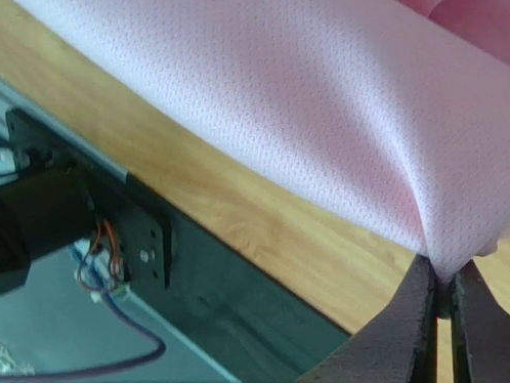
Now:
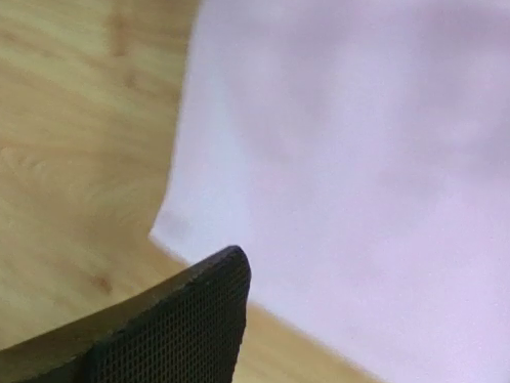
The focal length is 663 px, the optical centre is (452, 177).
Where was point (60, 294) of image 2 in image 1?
hidden
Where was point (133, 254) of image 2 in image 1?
hidden
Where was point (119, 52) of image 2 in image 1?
out of view
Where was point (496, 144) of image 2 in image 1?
out of view
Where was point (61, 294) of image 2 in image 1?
hidden
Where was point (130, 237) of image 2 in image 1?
out of view
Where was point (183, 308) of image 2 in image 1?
on the gripper
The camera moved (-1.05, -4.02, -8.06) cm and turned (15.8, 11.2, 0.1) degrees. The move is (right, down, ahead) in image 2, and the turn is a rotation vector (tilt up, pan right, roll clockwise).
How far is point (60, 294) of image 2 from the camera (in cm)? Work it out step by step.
Match in image 1: hidden, so can't triangulate
Estimated depth ≈ 46.5 cm
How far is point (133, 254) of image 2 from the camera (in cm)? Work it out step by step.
Match in image 1: hidden, so can't triangulate
Estimated depth ≈ 43.1 cm
